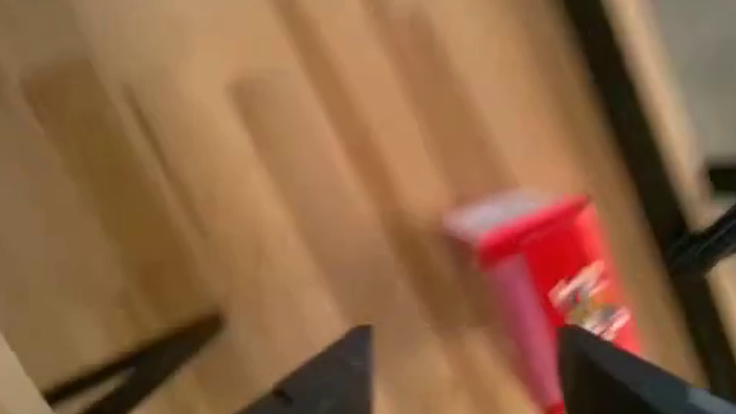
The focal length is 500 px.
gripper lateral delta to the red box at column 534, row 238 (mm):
right by 23
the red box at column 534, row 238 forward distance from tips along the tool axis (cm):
5
